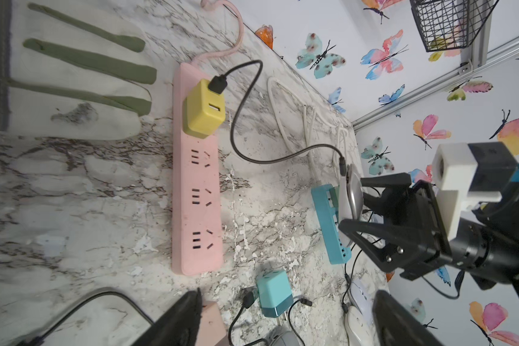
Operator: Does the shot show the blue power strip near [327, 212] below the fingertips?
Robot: no
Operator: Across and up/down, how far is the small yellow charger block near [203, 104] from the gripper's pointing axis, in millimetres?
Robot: left 77 mm, up 64 mm
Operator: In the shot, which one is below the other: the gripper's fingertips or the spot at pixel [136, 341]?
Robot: the spot at pixel [136, 341]
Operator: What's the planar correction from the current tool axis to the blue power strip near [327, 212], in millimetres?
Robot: right 93 mm, down 154 mm
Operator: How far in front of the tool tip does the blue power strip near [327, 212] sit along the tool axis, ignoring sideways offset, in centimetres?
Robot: about 29.2 cm
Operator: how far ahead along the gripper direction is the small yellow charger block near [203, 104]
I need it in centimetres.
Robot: about 14.3 cm
